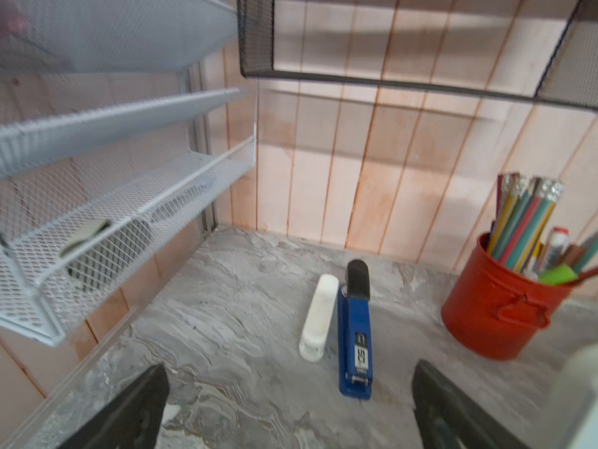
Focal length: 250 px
end effector lateral offset to the red pencil cup - 22.3 cm to the right
end effector lateral offset to the blue stapler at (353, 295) - 7.6 cm to the right
fingers to the red pencil cup forward along the tool axis - 14.1 cm
distance camera to the blue stapler - 29.6 cm
